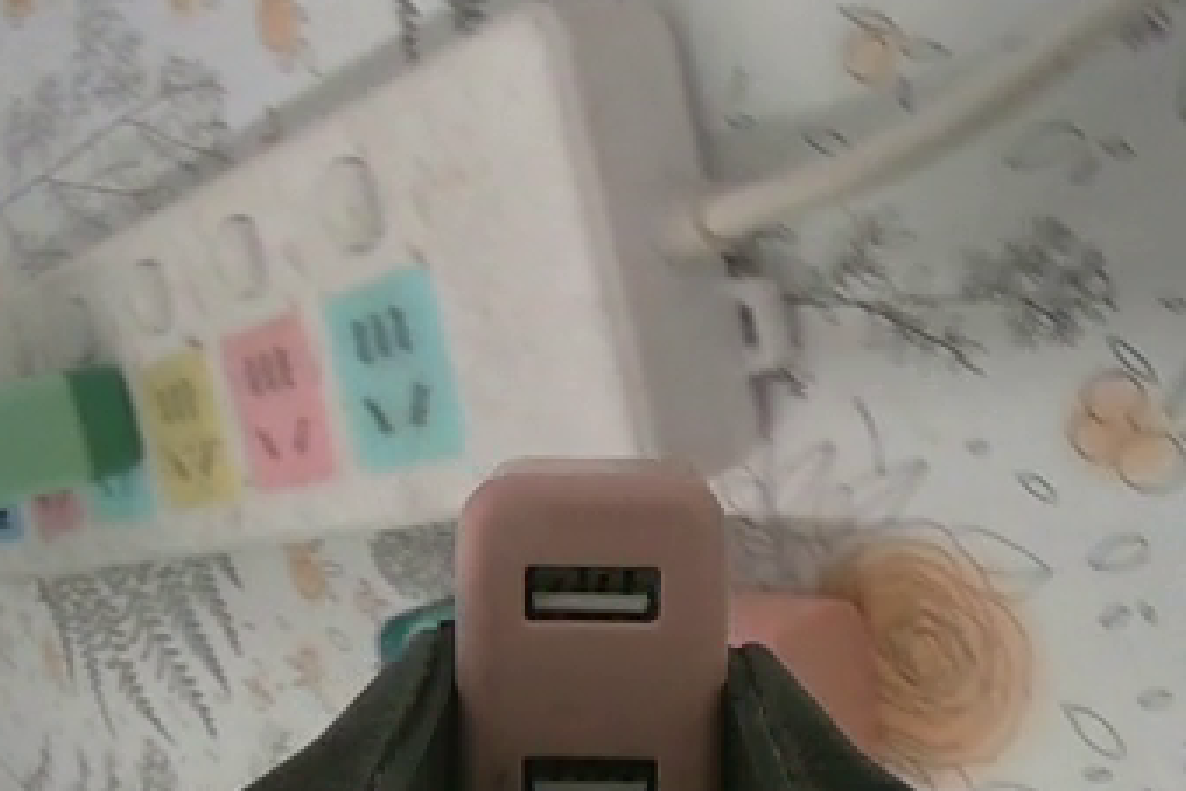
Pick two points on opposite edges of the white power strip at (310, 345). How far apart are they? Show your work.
True size ≈ 7.5 cm
Edges: (275, 148), (343, 530)
Size in pixels = √((343 − 275)² + (530 − 148)²) = 388 px
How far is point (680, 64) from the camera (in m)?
0.229
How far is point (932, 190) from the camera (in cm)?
20.2
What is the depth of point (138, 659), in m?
0.432
